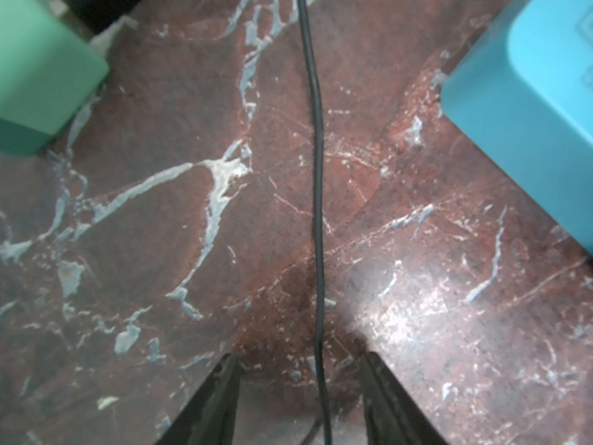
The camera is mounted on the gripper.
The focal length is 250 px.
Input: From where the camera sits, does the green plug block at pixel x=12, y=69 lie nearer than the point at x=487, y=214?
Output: yep
